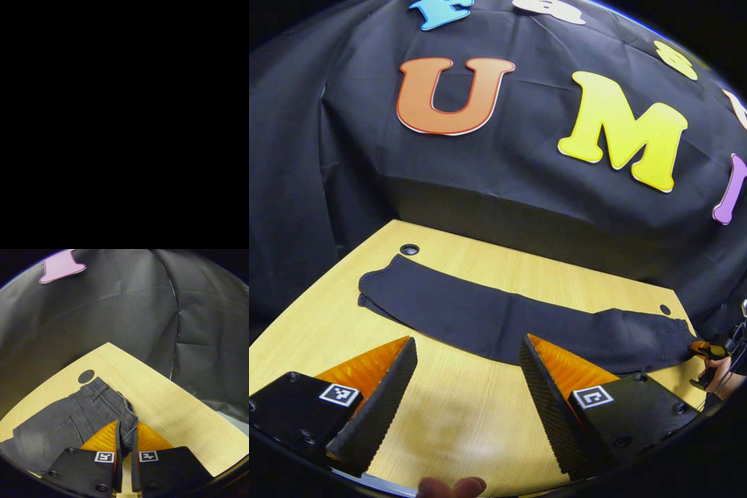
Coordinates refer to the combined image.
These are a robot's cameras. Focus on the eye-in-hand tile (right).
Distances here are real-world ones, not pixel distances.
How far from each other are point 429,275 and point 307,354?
1.130 ft

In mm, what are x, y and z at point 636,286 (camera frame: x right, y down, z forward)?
(518, 152, 696)

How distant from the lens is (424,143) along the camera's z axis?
498 mm

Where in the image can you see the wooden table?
(450, 421)

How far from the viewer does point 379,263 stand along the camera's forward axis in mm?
495

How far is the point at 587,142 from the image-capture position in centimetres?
46.2

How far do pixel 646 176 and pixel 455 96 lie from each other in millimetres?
547

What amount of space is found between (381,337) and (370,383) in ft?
1.02

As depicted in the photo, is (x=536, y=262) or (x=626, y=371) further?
(x=536, y=262)

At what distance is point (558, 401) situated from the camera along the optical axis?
0.240 feet

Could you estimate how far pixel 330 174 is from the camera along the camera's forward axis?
554 mm

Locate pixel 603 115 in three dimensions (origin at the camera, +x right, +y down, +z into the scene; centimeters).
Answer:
(27.3, -37.4, 41.1)

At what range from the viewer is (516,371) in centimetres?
34.0

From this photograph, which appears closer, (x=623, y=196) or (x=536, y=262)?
(x=623, y=196)

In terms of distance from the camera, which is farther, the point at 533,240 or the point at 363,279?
the point at 533,240

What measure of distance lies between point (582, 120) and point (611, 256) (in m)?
0.46

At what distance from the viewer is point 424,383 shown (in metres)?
0.28

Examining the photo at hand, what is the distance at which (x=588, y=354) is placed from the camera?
0.40 m
